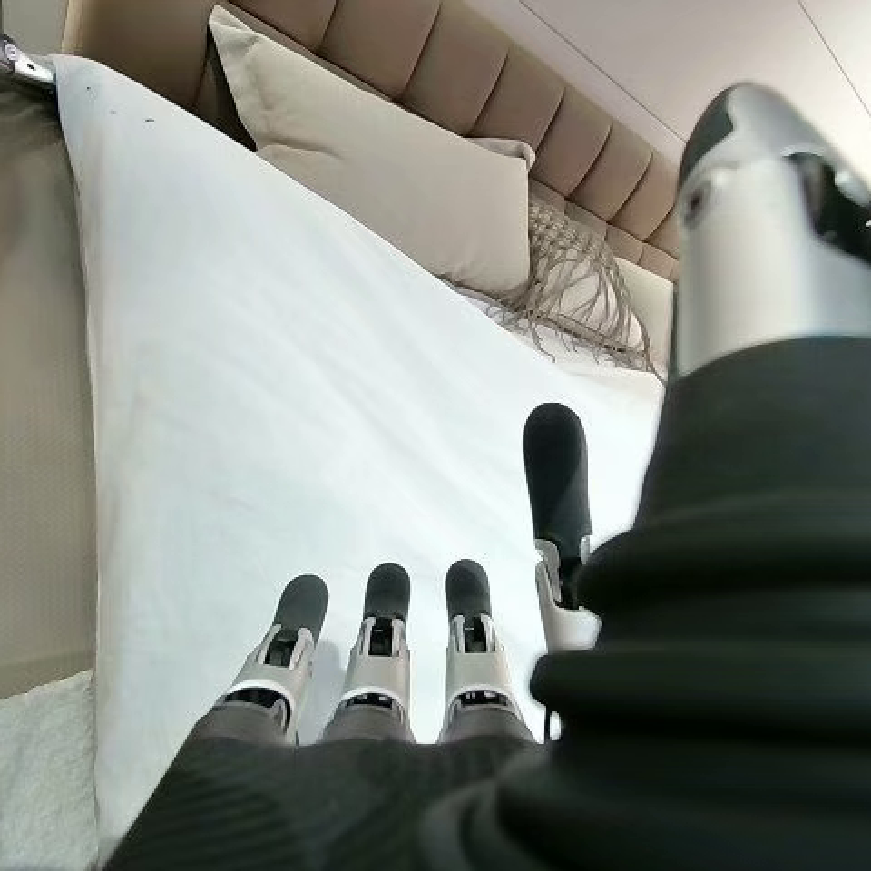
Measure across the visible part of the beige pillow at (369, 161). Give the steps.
Physical size ≈ 58.4 cm
Opposite edges: (233, 93), (526, 240)
Size in pixels = √((526 - 233)² + (240 - 93)²) = 328 px
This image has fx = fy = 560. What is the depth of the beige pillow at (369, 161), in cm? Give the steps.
Distance = focal length × physical size / size in pixels = 560 × 58.4 / 328 = 99.7 cm
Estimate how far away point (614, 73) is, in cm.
141.3
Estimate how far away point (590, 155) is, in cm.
133.9
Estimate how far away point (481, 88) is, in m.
1.128
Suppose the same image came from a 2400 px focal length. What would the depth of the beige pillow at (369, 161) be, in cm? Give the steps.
Distance = focal length × physical size / size in pixels = 2400 × 58.4 / 328 = 427.3 cm
